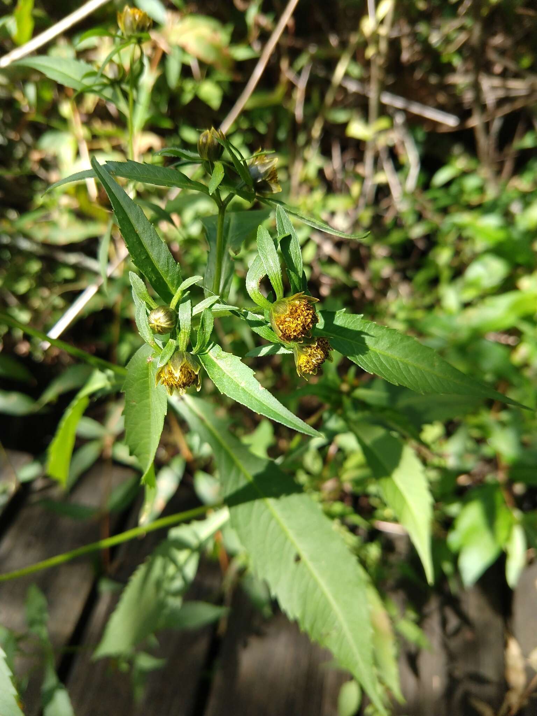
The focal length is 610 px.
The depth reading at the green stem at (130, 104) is 208 mm.
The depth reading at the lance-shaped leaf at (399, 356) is 169 mm.
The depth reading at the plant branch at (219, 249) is 178 mm.
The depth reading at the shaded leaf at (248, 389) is 154 mm.
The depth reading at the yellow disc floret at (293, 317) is 161 mm.
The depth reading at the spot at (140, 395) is 163 mm.
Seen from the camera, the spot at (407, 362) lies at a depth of 169 mm.
